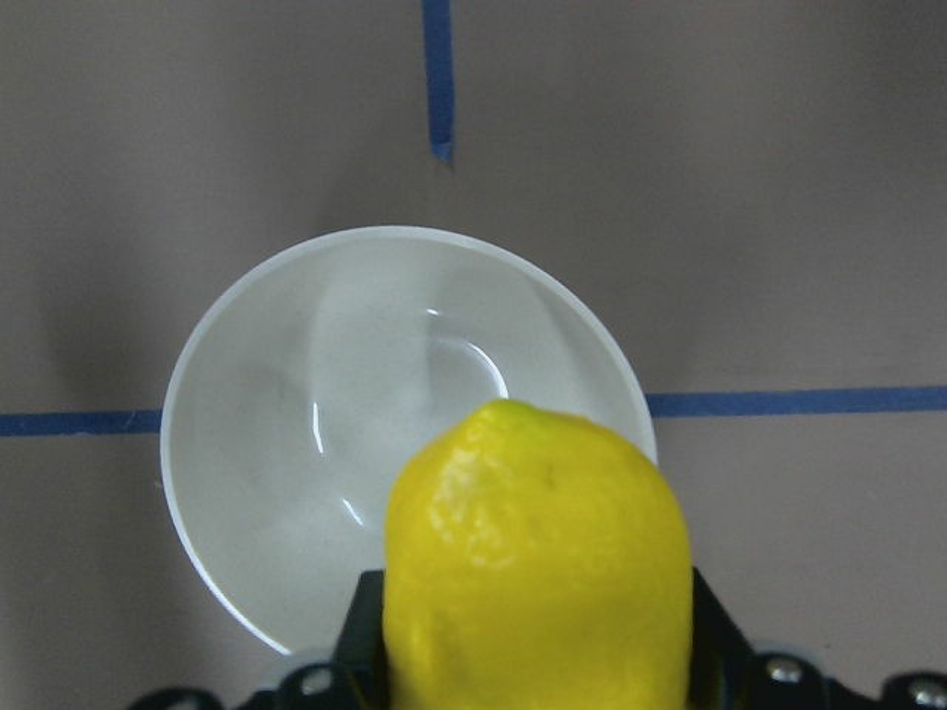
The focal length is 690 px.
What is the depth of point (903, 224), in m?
0.249
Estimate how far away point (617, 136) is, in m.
0.248
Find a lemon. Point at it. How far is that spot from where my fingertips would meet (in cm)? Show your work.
Where the fingertips would meet: pixel (527, 602), depth ≈ 16.0 cm
Lemon: pixel (537, 565), depth ≈ 13.6 cm
Forward = object depth - fingertip depth = 13.6 - 16.0 = -2.4 cm
Right of the fingertips ≈ 0.0 cm
Down from the fingertips ≈ -1.6 cm
Straight-line distance = √(forward² + right² + down²) = √((-2.4)² + 0.0² + (-1.6)²) = 2.9 cm
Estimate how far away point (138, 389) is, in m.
0.285
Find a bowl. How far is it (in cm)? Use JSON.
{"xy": [370, 336], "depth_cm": 27.1}
